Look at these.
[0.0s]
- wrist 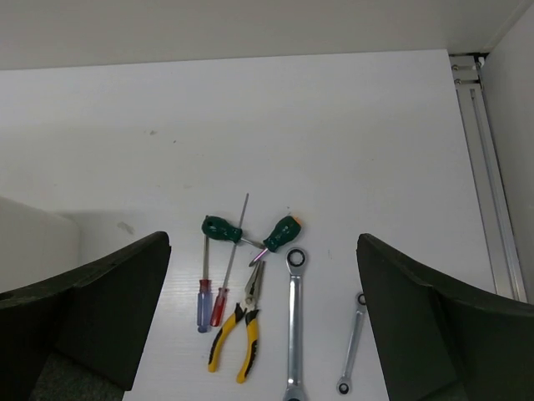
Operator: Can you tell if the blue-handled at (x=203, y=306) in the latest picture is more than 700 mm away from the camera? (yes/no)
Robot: No.
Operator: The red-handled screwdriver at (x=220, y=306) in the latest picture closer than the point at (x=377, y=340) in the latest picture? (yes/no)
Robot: No.
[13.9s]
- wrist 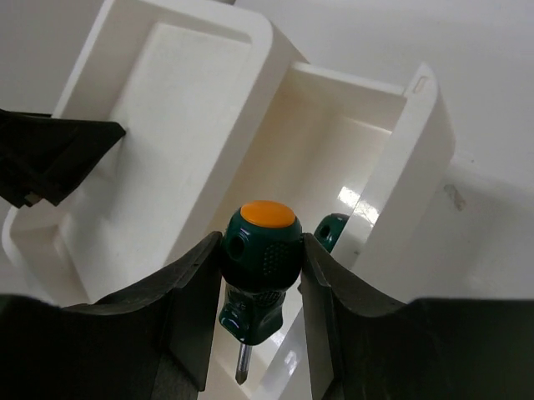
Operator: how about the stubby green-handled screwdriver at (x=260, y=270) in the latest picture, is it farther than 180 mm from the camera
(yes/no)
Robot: No.
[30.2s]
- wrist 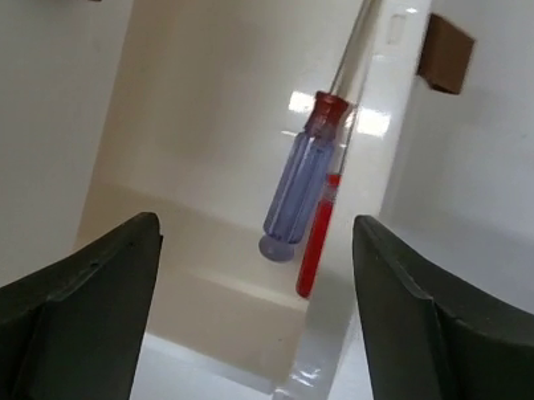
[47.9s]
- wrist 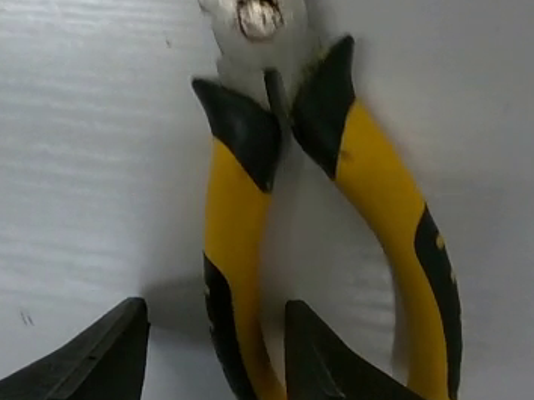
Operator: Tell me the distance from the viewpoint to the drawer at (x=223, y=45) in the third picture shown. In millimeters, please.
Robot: 238 mm.
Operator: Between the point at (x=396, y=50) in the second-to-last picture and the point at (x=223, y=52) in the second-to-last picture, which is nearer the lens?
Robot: The point at (x=396, y=50) in the second-to-last picture.
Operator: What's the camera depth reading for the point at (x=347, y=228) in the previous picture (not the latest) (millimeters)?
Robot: 161 mm.
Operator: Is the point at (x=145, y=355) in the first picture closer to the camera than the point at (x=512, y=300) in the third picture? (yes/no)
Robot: No.
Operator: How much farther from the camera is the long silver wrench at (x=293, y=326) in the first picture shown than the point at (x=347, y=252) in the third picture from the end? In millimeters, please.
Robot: 291 mm.
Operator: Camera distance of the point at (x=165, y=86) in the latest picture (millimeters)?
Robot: 132 mm.
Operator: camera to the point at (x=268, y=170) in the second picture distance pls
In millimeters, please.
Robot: 250 mm.
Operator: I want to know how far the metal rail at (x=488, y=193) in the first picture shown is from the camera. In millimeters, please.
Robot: 519 mm.
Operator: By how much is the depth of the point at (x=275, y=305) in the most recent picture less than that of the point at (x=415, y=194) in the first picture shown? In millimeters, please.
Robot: 364 mm.
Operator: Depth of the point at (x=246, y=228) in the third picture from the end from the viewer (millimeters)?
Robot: 124 mm.
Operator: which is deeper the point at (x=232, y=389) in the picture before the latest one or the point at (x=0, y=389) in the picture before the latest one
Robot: The point at (x=232, y=389) in the picture before the latest one.
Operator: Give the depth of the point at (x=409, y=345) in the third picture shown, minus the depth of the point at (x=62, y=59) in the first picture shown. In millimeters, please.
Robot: -504 mm.
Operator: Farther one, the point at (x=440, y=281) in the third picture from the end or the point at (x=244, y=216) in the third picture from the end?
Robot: The point at (x=440, y=281) in the third picture from the end.
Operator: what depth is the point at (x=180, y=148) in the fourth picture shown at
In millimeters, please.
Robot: 136 mm.
